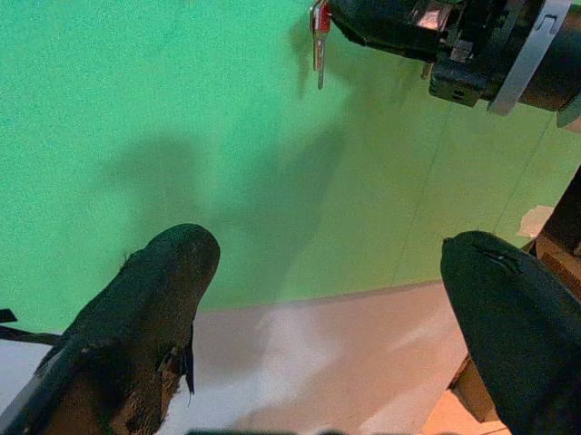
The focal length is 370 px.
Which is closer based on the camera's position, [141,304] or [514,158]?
[141,304]

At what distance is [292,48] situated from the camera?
236mm

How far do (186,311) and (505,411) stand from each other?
67 mm

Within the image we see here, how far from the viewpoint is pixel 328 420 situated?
552 mm

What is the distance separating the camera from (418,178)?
32.9 centimetres

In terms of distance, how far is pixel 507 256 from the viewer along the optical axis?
0.080m

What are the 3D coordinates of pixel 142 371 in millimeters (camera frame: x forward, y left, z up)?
(64, 26, -27)

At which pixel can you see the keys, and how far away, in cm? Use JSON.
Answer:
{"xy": [319, 36], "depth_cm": 21.8}

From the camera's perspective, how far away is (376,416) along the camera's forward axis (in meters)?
0.593

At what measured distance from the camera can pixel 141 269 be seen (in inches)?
2.93

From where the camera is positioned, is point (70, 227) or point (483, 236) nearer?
point (483, 236)

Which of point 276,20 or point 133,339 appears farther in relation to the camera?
point 276,20

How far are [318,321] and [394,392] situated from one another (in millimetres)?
257

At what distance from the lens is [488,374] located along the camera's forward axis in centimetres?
7.5

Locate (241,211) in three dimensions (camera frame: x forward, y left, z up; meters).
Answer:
(0.294, 0.042, 0.004)

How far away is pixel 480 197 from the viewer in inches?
14.55

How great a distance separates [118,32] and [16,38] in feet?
0.164

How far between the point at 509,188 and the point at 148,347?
0.401 m
